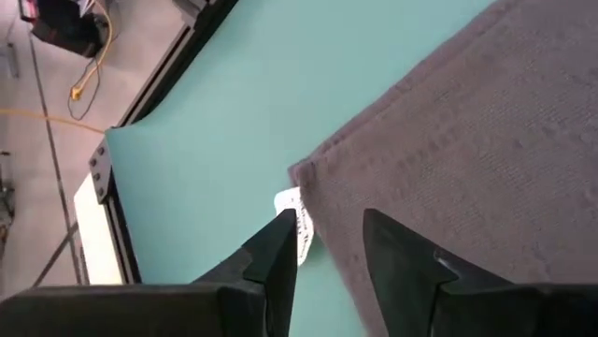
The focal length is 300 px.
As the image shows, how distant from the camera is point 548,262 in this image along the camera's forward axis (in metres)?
0.125

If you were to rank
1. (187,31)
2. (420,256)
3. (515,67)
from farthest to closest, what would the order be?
(187,31) > (515,67) > (420,256)

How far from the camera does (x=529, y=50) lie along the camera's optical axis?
13.4cm

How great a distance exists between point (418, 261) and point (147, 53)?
2083 mm

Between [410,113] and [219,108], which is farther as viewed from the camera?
[219,108]

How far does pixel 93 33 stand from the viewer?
6.591 ft

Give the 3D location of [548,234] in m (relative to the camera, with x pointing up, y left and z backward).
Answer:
(-0.027, -0.104, -0.126)

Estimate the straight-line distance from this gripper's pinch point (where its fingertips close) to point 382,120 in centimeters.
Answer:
8.7

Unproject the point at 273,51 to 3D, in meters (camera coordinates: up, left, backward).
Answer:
(0.091, 0.021, -0.228)

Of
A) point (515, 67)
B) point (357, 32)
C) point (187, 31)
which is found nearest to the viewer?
point (515, 67)

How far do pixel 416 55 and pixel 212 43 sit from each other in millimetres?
186

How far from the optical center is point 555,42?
0.423ft

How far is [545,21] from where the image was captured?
13.1 cm

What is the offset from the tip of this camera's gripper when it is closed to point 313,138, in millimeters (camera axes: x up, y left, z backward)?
(41, 2, -88)

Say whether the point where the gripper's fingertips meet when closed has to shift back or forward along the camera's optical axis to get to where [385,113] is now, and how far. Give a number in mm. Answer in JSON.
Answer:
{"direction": "forward", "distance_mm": 62}

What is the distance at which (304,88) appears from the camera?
20.7 cm

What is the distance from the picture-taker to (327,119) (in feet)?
0.635

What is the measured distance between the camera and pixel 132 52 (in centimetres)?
187.8

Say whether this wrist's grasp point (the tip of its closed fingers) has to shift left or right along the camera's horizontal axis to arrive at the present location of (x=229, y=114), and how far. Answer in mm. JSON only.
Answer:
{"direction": "left", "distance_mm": 69}

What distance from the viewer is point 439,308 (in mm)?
58

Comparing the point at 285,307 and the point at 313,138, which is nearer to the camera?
the point at 285,307

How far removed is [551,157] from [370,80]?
3.82 inches

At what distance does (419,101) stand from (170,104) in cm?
23.7

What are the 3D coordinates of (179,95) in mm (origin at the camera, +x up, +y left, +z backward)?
(72, 117, -290)

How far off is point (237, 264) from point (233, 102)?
20.1 cm

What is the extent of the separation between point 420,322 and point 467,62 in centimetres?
13.3

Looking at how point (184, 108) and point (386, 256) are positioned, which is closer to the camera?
point (386, 256)
